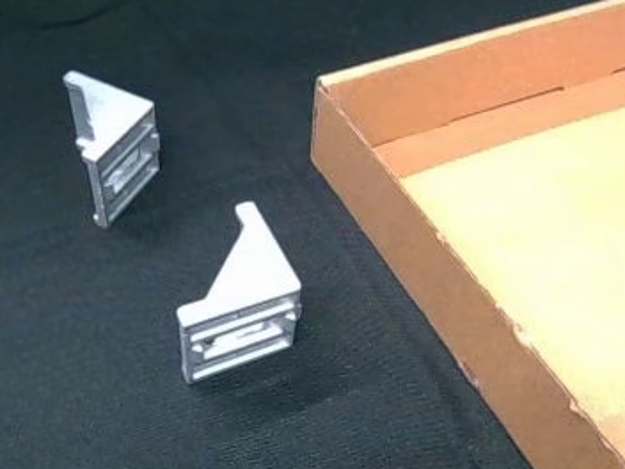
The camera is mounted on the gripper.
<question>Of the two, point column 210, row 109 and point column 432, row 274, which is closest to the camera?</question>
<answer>Point column 432, row 274</answer>
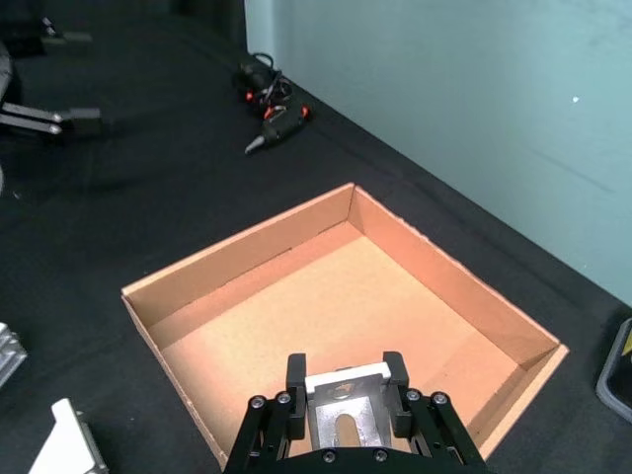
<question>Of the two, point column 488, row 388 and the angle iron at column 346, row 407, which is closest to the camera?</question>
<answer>The angle iron at column 346, row 407</answer>
